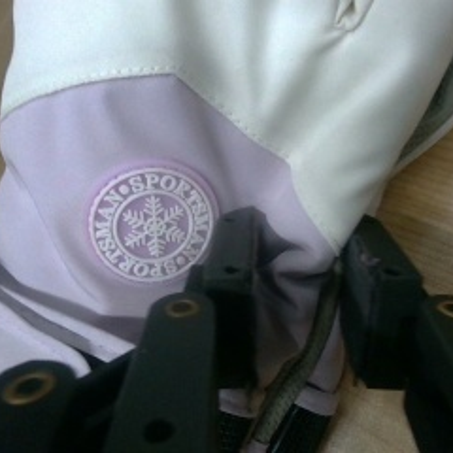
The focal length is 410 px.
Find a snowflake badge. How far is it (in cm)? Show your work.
Position in the image: (153, 212)
Endpoints: (91, 229), (214, 221)
Span in pixels = sqrt((214 - 91)^2 + (229 - 221)^2) = 123 px
Actual span ≈ 2.8 cm
Distance from the camera = focal length * actual span / span in pixels = 410 * 2.8 / 123 = 9.3 cm
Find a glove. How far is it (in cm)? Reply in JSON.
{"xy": [195, 110], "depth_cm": 8.8}
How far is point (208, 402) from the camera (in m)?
0.051
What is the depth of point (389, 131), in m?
0.086
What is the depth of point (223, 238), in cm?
8.8
